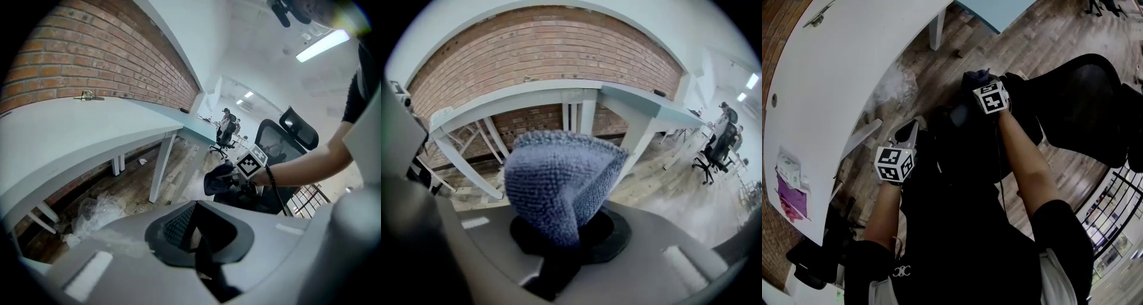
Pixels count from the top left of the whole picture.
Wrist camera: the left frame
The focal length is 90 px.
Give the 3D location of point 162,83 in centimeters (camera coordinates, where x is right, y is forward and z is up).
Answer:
(-37.0, 87.1, 86.2)

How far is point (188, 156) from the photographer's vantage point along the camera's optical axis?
1853mm

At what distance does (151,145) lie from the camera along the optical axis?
4.541 feet

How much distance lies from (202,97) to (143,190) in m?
2.422

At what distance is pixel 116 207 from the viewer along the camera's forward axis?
0.553 metres

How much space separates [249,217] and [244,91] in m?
5.127

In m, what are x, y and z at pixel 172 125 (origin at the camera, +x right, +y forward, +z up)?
(-0.089, 0.354, 0.124)

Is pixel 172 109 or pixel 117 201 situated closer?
pixel 117 201

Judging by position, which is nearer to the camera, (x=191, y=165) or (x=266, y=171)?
(x=266, y=171)

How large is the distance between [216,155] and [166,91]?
2.041 metres

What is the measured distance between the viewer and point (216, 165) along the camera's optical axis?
205.1 centimetres

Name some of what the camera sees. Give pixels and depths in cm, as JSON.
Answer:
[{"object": "wooden floor", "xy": [178, 172], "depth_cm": 131.6}]

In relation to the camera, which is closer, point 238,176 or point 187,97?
point 238,176

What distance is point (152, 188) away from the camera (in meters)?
0.666

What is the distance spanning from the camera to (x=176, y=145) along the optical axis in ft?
6.672

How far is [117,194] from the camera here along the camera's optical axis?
0.650 metres

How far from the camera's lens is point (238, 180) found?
28.6 cm

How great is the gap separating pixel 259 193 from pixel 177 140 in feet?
7.210
